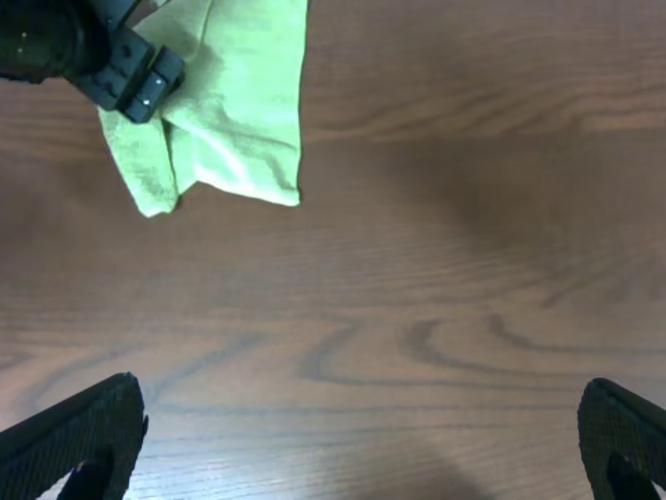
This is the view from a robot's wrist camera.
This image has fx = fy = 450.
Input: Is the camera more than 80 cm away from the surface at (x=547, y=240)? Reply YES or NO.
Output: NO
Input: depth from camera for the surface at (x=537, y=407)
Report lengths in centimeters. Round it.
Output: 39 cm
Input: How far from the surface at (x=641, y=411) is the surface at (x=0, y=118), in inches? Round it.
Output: 22 in
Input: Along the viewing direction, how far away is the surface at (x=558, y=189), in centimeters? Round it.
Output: 44 cm
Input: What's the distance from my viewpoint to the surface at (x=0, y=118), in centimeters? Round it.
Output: 45 cm
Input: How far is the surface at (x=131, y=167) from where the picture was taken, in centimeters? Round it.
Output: 42 cm
